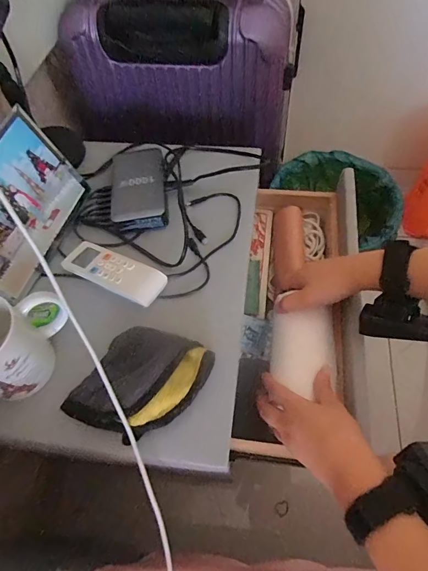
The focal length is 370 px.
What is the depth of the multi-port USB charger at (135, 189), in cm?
51.6
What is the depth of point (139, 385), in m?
0.359
